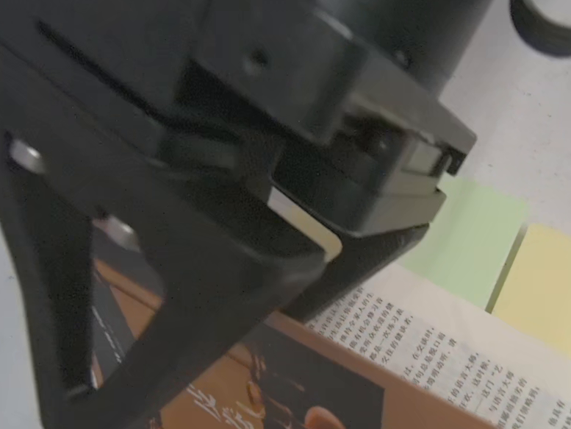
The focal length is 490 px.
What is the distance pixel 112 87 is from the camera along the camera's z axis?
73 millimetres

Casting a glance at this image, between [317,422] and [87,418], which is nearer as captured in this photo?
[87,418]

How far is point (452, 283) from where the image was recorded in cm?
23.1

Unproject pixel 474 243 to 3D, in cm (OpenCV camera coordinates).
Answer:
(9.7, 1.4, 23.8)

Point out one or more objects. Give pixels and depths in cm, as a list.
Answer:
- yellow sticky note (561, 288): 21.3 cm
- green sticky note (467, 241): 23.9 cm

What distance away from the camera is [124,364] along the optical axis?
0.10 meters

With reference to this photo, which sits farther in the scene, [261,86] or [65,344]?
[65,344]

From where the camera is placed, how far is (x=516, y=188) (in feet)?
0.80

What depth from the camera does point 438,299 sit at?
0.754 feet

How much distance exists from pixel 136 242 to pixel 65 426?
0.178 ft

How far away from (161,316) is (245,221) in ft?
0.07

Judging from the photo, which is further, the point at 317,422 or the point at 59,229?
the point at 317,422

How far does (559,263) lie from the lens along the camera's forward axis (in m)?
0.22

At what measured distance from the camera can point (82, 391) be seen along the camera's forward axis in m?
0.11

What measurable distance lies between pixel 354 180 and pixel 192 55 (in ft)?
0.12

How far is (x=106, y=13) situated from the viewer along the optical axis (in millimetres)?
71

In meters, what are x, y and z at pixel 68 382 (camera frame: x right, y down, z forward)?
(-0.044, 0.033, 0.108)

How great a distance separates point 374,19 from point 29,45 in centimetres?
5.2
